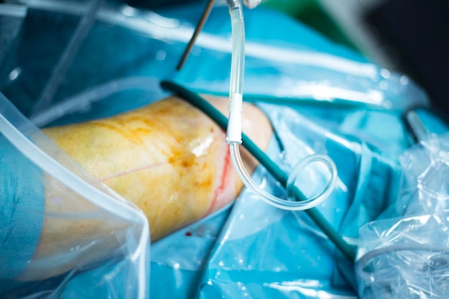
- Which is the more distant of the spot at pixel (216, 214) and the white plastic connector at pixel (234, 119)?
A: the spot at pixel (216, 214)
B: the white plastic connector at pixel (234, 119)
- A: the spot at pixel (216, 214)
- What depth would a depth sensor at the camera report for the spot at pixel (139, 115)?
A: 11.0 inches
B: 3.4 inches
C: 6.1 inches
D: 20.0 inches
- D: 20.0 inches
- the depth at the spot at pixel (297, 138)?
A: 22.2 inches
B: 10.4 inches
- A: 22.2 inches
